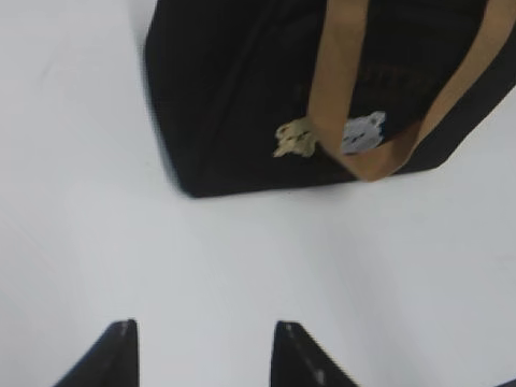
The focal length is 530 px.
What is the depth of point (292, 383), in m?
0.097
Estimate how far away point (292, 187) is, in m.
0.362
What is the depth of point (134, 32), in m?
0.409
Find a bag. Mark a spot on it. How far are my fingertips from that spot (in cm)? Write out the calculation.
Where the fingertips would meet: at (208, 362), depth ≈ 12.0 cm
Bag: at (217, 96), depth ≈ 28.1 cm
Forward = object depth - fingertip depth = 28.1 - 12.0 = 16.1 cm
Right of the fingertips ≈ 0.8 cm
Down from the fingertips ≈ -9.8 cm
Total distance = sqrt(forward^2 + right^2 + down^2) = sqrt(16.1^2 + 0.8^2 + (-9.8)^2) = 18.9 cm
